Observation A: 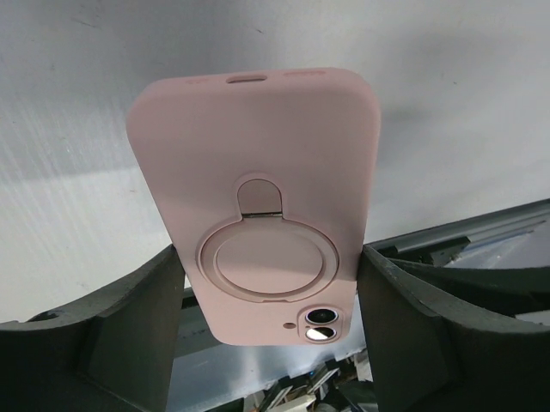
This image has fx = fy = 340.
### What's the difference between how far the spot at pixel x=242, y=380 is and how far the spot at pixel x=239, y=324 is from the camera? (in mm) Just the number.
516

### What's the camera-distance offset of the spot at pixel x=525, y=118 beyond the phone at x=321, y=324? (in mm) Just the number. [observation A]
126

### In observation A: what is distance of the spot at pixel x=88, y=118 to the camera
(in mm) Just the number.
145

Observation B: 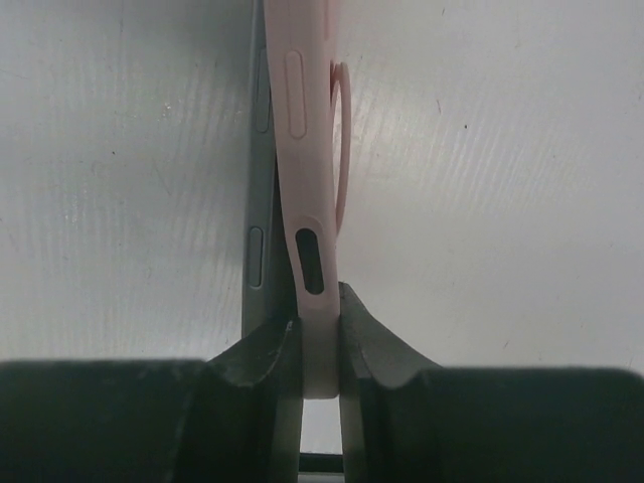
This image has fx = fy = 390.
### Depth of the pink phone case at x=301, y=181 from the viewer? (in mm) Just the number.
101

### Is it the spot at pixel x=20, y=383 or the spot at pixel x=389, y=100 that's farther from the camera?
spot at pixel x=389, y=100

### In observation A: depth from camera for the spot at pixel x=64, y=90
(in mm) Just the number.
133

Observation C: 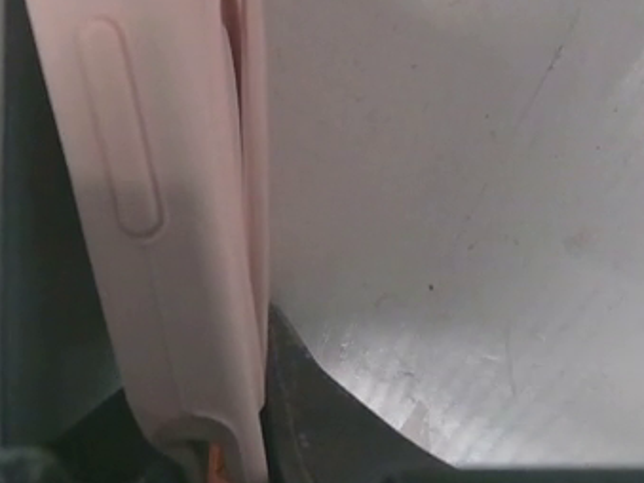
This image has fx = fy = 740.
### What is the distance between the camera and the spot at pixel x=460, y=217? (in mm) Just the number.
131

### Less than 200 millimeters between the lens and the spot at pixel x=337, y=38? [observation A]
Yes.

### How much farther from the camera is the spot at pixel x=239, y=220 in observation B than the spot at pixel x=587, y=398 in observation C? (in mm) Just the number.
23

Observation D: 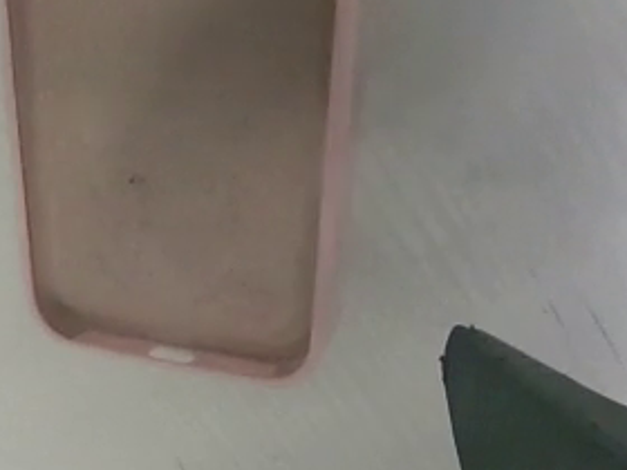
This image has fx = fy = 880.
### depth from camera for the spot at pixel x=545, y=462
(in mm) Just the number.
110

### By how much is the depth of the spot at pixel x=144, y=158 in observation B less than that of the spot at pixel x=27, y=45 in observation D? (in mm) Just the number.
46

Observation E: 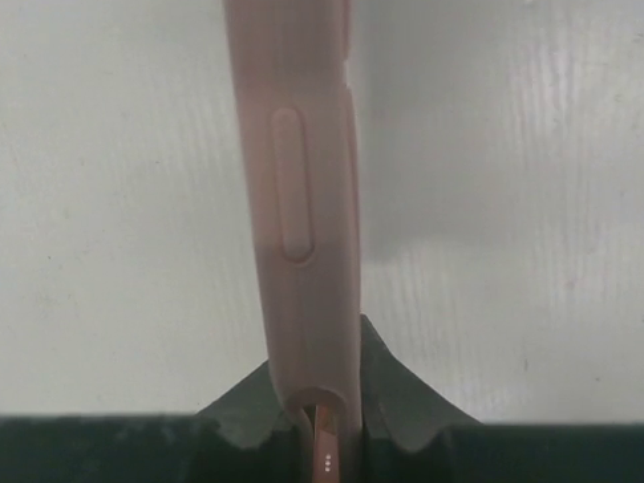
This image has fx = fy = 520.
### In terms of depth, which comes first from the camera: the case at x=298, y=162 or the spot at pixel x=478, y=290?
case at x=298, y=162

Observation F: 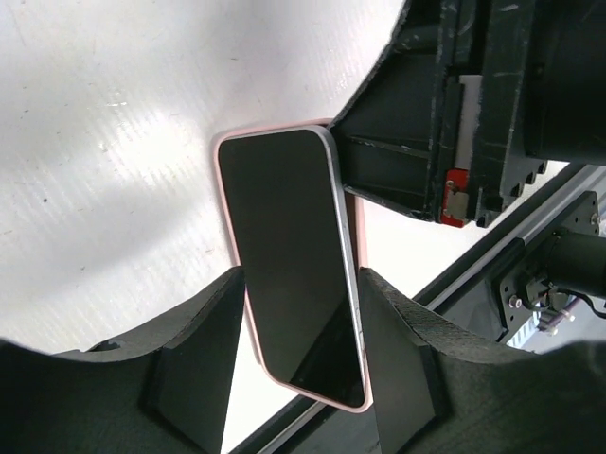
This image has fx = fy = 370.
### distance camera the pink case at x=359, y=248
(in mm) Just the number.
178

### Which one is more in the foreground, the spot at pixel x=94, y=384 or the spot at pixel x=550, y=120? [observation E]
spot at pixel x=550, y=120

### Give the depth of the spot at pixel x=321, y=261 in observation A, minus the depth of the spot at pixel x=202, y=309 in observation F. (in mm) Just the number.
30

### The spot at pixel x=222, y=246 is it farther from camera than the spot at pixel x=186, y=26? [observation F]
Yes.

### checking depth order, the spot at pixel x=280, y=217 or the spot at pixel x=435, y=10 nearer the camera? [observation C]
spot at pixel x=435, y=10

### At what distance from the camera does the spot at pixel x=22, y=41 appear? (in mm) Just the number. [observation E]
214

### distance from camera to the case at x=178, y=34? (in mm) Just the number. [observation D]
183

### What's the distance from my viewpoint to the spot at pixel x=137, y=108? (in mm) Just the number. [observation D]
192

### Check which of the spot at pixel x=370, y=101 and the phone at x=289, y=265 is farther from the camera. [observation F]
phone at x=289, y=265

